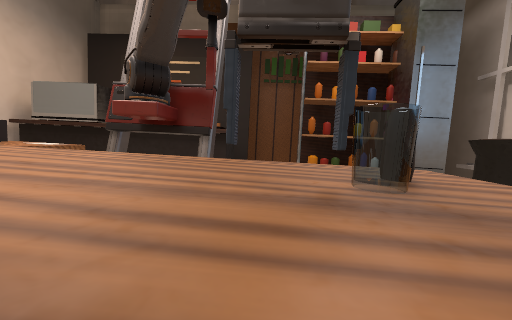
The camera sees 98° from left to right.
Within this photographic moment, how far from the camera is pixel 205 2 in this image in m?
0.783

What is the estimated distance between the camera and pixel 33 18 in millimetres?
3342

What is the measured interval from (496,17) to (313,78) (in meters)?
2.482

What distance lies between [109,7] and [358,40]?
6.063 metres

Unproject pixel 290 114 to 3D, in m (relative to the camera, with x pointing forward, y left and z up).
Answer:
(4.294, -0.667, 0.880)

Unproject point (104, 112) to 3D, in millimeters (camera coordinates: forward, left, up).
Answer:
(3109, 2121, 665)

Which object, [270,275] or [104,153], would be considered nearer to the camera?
[270,275]

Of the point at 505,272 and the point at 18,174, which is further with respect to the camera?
the point at 18,174

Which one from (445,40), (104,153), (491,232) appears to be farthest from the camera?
(445,40)

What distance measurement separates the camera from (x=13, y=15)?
3.091 meters

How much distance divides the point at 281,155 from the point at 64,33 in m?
4.380

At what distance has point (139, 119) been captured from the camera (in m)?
0.881

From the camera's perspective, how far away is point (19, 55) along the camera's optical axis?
3190 mm

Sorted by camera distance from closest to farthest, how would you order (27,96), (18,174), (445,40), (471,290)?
(471,290) → (18,174) → (445,40) → (27,96)

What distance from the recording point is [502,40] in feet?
9.093

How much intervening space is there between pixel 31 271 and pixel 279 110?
4374 millimetres

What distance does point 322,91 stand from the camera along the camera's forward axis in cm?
345.9

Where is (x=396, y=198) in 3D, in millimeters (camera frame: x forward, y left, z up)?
(232, -147, -40)

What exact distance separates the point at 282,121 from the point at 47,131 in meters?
3.642

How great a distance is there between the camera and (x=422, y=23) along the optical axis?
2633mm

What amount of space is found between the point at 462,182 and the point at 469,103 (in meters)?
4.203

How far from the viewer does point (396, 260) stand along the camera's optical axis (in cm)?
10.3

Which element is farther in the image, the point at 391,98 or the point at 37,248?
the point at 391,98
